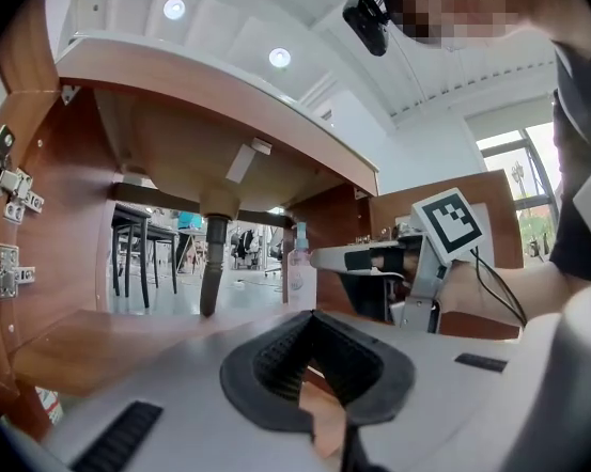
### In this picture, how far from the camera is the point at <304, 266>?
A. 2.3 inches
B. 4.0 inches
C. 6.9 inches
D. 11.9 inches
D

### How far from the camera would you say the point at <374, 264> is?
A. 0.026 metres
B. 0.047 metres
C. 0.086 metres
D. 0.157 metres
D

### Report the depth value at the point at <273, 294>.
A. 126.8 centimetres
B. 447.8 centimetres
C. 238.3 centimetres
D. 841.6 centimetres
A

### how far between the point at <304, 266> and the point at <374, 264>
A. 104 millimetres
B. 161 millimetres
B

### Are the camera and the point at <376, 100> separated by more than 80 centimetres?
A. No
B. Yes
B

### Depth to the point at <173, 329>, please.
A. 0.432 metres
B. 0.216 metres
B

